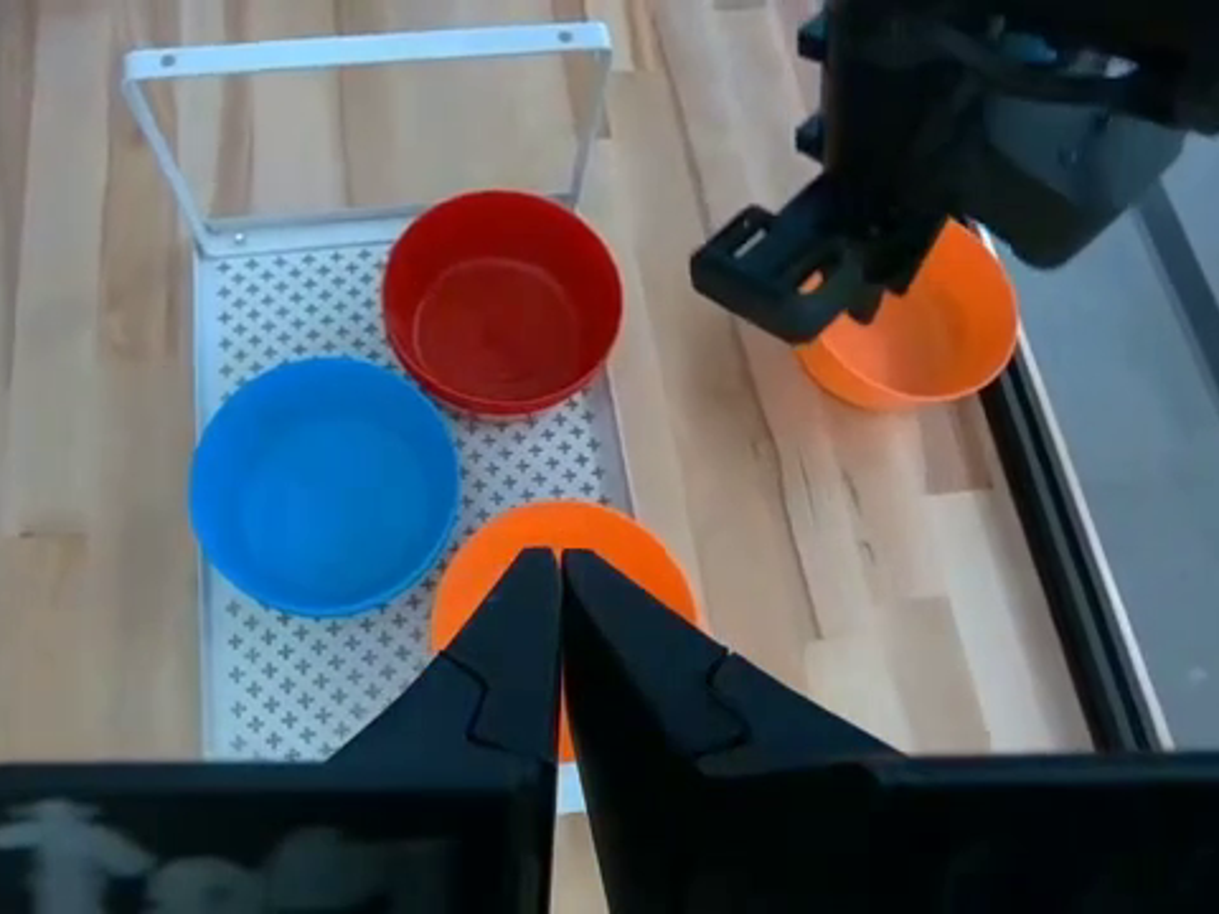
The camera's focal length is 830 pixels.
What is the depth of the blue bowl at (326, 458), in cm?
37.9
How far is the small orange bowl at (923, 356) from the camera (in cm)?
46.1
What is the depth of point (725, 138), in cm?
52.3
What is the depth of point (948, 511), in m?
0.45
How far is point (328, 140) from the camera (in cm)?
50.1
